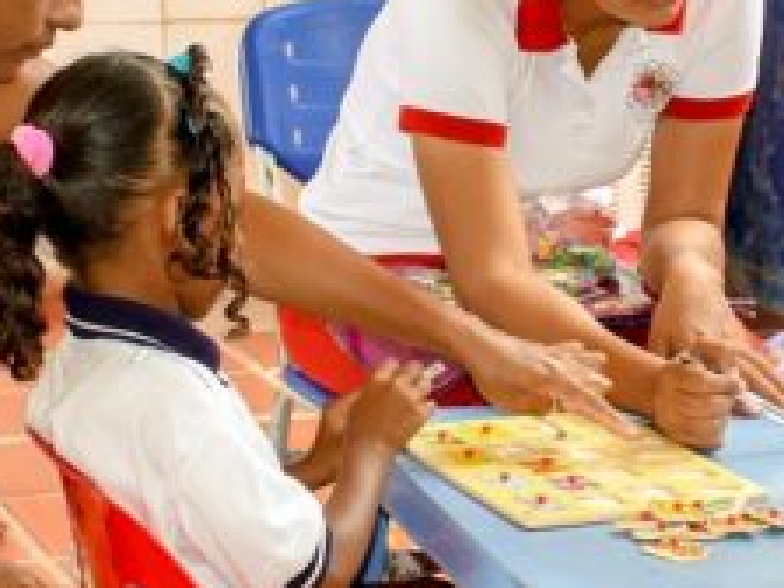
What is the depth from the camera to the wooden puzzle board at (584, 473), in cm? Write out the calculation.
Opposite edges: (437, 475), (740, 475)
Real size across the view ~ 29.0 cm
Size in the image = 740 - 437 = 303 px
Focal length ~ 2520 px
Distance from the camera = focal length * real size / size in the image = 2520 * 29.0 / 303 = 241.2 cm
